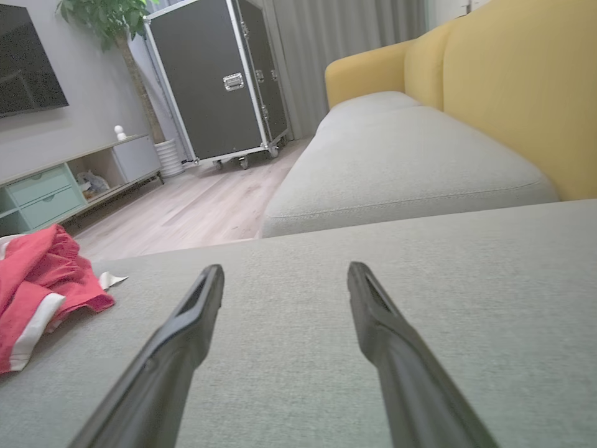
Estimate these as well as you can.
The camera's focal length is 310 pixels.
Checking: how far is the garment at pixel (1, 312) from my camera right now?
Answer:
From the look of it, the garment at pixel (1, 312) is 29 cm from the camera.
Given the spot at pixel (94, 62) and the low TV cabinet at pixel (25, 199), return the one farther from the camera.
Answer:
From the camera's viewpoint, the farther of the spot at pixel (94, 62) and the low TV cabinet at pixel (25, 199) is the spot at pixel (94, 62).
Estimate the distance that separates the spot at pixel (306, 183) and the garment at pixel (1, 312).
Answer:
The spot at pixel (306, 183) and the garment at pixel (1, 312) sit about 57 cm from each other.
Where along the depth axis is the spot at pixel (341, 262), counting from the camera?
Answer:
The distance between the camera and the spot at pixel (341, 262) comes out to 33 cm.
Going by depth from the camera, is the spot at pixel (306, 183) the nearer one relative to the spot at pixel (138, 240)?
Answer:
Yes
